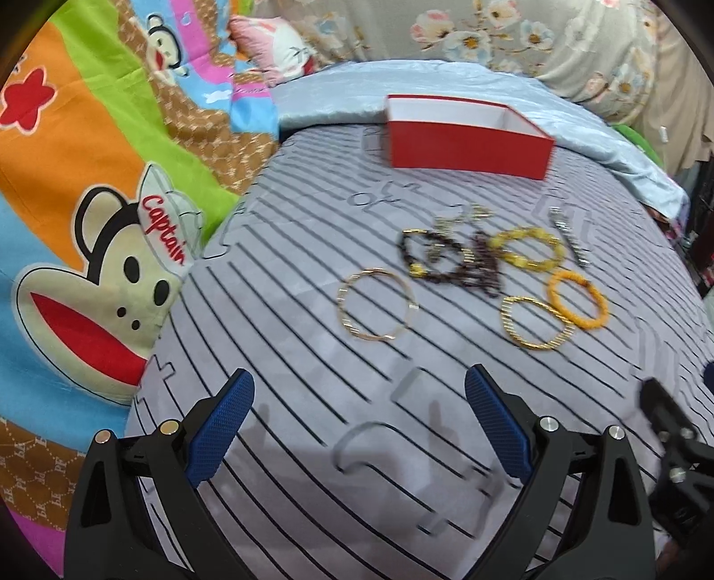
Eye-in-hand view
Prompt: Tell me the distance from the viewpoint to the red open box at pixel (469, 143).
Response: 28.4 centimeters

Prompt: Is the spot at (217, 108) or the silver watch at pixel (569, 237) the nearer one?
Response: the silver watch at pixel (569, 237)

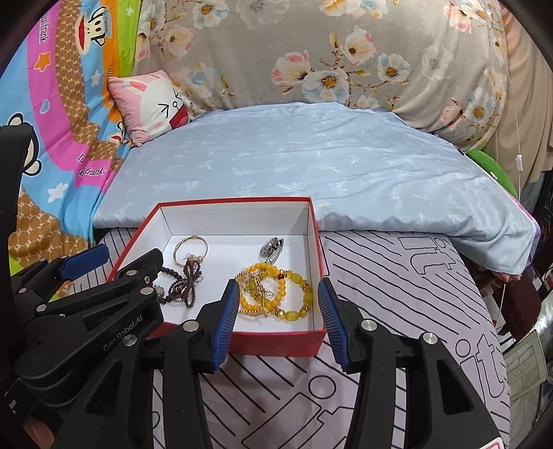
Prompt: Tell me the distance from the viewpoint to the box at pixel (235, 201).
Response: 28.8 centimeters

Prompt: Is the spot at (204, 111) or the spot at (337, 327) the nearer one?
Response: the spot at (337, 327)

